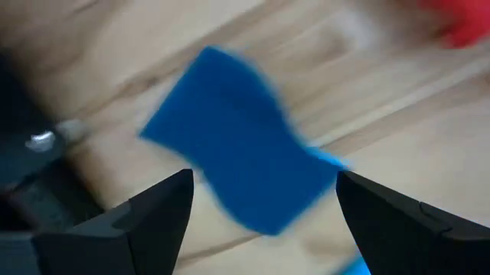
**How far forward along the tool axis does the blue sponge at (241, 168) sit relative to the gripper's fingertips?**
Roughly 4.2 centimetres ahead of the tips.

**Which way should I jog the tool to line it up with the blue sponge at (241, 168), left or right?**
Should be left.

